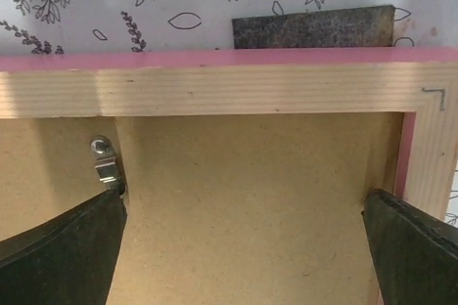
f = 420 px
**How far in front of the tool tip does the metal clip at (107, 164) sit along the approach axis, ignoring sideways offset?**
About 1.0 centimetres.

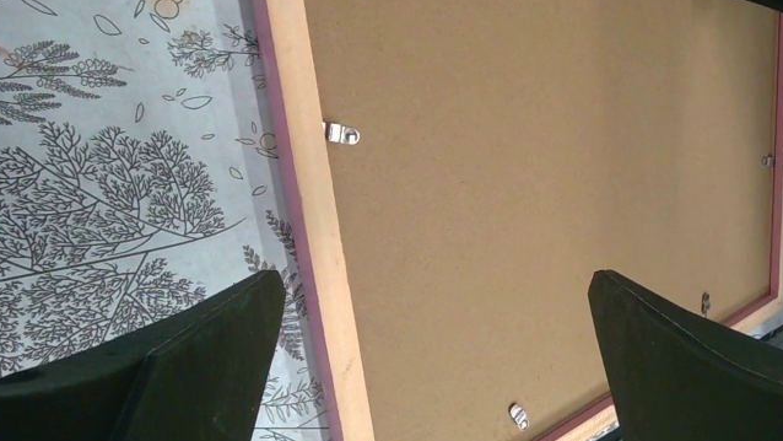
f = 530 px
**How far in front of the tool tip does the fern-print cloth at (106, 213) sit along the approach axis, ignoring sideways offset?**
About 4.3 centimetres.

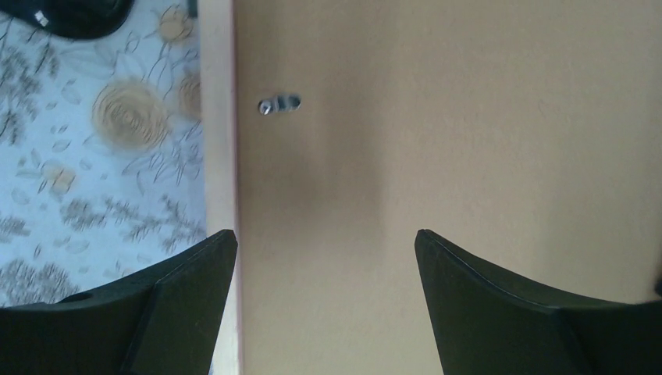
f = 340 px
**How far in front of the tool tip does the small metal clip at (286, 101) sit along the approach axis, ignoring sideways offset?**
About 8.0 centimetres.

